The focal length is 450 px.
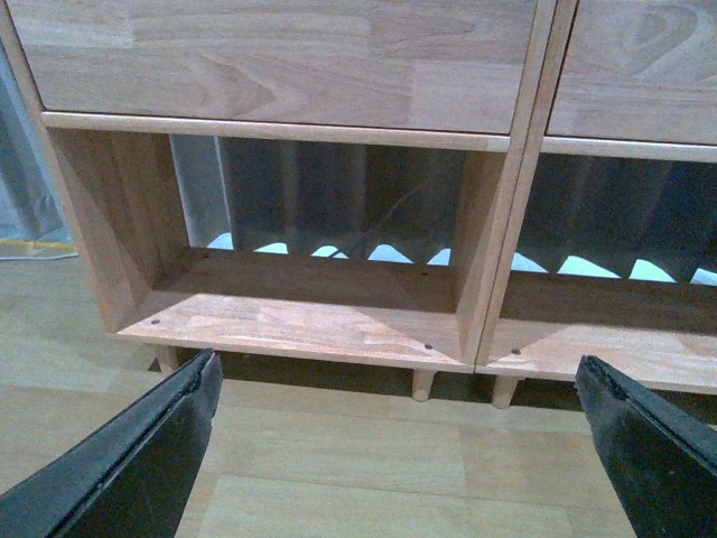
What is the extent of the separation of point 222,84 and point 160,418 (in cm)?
44.8

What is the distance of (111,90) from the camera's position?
46.9cm

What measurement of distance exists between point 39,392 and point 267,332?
1.399ft

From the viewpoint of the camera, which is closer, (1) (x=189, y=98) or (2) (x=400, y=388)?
(1) (x=189, y=98)

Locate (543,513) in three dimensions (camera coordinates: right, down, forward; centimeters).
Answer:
(25.6, 32.8, 61.1)

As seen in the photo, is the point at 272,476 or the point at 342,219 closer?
the point at 272,476

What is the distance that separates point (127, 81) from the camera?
1.515 feet

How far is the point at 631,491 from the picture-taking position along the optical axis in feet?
0.28

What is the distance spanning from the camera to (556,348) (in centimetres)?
71.7

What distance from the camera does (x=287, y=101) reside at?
455 mm

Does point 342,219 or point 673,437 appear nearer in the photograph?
point 673,437

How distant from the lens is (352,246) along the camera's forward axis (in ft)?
3.15

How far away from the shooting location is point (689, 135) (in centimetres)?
44.1

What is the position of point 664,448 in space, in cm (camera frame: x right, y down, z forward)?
(5.2, 3.0, 7.6)

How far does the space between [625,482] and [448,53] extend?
1.374ft

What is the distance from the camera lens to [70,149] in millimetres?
542

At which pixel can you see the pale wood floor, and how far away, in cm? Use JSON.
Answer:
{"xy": [337, 450], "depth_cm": 70.3}

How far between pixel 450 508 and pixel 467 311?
10.84 inches
